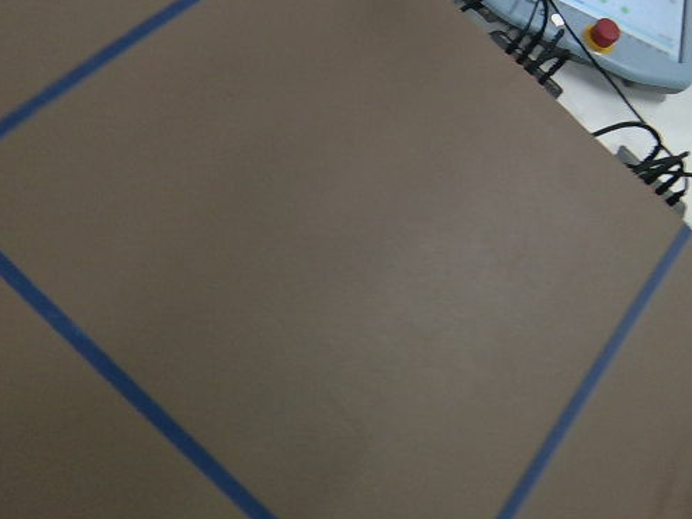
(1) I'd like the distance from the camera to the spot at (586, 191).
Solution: Somewhere near 52.4 centimetres.
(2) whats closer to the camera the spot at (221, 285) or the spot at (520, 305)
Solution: Should be the spot at (221, 285).
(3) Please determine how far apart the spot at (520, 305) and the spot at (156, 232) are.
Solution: My estimate is 25.9 centimetres.
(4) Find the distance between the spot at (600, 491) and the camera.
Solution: Close to 44.6 centimetres.
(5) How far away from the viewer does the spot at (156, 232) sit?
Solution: Roughly 40.8 centimetres.
